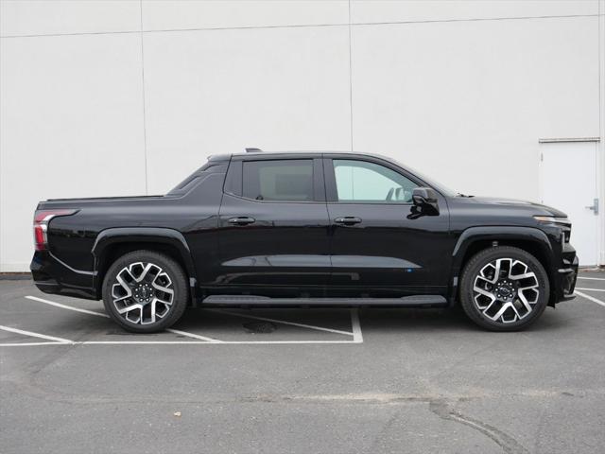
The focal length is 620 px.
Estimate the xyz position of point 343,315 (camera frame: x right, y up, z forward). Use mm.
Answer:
(473, -1018, 7121)

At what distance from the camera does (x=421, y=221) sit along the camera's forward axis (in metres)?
5.96

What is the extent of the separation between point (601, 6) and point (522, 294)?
722cm

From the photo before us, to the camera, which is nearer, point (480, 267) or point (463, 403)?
point (463, 403)

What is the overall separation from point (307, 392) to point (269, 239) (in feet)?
6.62

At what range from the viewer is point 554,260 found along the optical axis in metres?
5.98

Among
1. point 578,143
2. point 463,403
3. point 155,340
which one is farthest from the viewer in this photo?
point 578,143

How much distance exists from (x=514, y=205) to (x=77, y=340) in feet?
14.7

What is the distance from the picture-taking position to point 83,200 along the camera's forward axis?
6.25 metres

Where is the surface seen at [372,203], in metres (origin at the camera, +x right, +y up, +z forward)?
(0.69, 0.23, 6.07)

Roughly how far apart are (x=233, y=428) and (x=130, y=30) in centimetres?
944

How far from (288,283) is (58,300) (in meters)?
4.09

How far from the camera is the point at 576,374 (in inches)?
185

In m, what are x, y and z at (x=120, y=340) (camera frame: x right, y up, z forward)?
(-1.76, -1.10, 5.98)

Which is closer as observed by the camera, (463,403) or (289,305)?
(463,403)

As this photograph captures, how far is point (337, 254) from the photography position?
5.99m

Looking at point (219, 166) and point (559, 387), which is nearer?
point (559, 387)

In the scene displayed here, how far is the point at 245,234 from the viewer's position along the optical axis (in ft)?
19.8

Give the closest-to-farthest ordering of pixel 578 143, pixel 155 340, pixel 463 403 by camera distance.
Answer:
pixel 463 403 → pixel 155 340 → pixel 578 143

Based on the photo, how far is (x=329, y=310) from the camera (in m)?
7.48

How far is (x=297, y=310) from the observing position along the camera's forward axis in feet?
24.4

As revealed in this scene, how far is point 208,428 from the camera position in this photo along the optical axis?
3689 mm

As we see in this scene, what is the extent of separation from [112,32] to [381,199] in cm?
751
